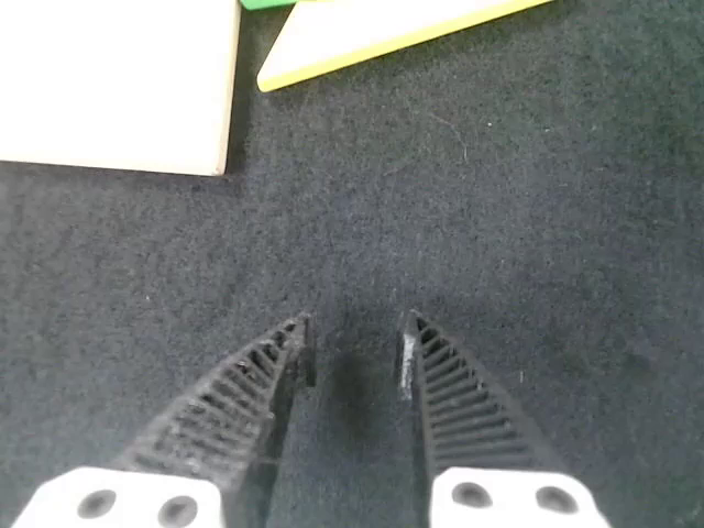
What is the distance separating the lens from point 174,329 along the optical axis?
5.65 inches

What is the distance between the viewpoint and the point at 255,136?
149 mm

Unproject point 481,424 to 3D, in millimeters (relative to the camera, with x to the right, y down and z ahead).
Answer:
(26, 32, 94)

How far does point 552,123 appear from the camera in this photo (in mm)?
153

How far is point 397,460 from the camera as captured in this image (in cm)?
14.5

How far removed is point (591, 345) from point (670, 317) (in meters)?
0.025

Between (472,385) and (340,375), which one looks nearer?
(472,385)

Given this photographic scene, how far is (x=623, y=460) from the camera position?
5.64 inches

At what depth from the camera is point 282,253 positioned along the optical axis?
0.148m

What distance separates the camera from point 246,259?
14.7 centimetres

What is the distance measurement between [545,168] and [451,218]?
32 mm

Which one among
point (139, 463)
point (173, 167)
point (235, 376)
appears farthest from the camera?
point (173, 167)

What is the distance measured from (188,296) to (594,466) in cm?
12.6

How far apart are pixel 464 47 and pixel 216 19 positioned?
0.074 metres

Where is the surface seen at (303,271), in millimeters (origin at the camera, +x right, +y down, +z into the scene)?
(-13, 5, 148)

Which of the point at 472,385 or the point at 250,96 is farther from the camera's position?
the point at 250,96

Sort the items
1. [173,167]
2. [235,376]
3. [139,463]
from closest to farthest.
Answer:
[139,463]
[235,376]
[173,167]

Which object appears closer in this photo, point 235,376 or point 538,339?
point 235,376

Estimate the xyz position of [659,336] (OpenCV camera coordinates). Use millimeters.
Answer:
(92, 24, 147)

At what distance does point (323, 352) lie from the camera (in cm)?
14.7

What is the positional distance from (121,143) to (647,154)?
0.154m

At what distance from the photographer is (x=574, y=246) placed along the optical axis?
150 millimetres

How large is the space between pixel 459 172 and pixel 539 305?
0.046 metres
